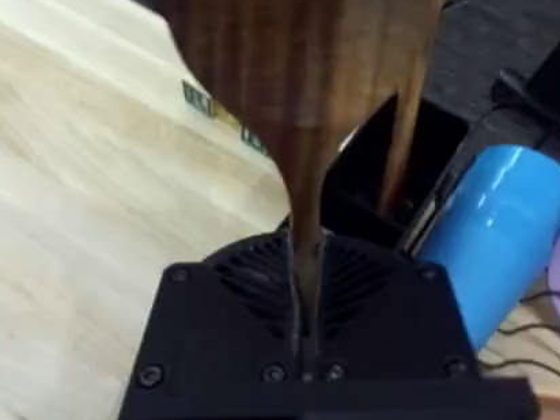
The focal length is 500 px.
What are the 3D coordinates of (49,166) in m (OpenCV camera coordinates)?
(-0.174, -0.033, 0.382)

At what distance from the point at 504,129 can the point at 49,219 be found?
4.882ft

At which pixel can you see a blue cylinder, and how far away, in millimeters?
(498, 237), 296 millimeters

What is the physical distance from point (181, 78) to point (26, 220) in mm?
169

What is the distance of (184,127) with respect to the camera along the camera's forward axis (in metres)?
0.41

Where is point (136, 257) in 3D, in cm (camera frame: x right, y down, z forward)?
(-10.2, 3.4, 35.9)

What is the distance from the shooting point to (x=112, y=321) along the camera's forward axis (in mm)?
338

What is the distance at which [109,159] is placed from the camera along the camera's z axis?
0.39 metres

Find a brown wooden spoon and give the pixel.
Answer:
[301, 68]

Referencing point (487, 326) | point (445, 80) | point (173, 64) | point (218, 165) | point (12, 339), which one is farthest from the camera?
point (445, 80)

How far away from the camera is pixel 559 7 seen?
1819 mm

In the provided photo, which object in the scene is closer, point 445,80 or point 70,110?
point 70,110

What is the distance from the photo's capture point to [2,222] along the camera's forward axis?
360 millimetres

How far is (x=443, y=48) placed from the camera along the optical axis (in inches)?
65.50

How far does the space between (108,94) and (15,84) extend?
0.07 metres

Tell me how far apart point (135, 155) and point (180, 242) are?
82mm

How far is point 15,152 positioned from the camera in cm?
38.4

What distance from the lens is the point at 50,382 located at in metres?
0.32

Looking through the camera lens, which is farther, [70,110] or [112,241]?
[70,110]
